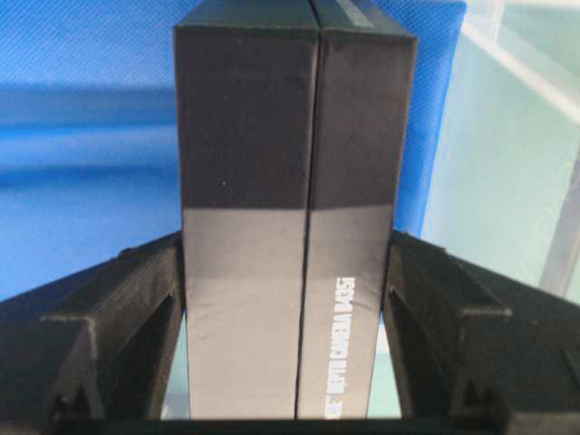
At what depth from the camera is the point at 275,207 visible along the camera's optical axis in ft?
0.441

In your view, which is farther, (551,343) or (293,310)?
(293,310)

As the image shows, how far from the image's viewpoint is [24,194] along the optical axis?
0.237 meters

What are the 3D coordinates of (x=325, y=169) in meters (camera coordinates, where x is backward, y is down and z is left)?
(-0.130, -0.012, -0.009)

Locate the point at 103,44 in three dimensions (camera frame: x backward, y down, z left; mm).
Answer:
(-210, -64, 65)

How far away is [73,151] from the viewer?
0.229m

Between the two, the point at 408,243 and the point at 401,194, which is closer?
the point at 408,243

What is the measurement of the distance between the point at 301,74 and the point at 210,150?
0.025 meters

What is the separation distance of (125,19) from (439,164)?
124mm

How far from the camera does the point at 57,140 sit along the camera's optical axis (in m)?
0.227

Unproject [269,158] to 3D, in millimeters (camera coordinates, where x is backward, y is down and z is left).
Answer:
(-128, -15, 4)

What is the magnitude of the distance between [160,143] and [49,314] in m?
0.143

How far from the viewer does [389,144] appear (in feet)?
0.422

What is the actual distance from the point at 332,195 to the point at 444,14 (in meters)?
0.095

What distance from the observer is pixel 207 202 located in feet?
0.436

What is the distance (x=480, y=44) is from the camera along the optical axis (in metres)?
0.187

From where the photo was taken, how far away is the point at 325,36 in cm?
11.7

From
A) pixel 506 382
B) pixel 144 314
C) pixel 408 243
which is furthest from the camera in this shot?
pixel 408 243

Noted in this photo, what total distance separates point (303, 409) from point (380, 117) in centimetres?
8.6

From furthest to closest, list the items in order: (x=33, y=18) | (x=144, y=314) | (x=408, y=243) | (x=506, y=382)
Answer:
(x=33, y=18) → (x=408, y=243) → (x=144, y=314) → (x=506, y=382)

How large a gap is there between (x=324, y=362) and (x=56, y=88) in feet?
0.468

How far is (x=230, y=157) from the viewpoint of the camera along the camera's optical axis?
128 millimetres
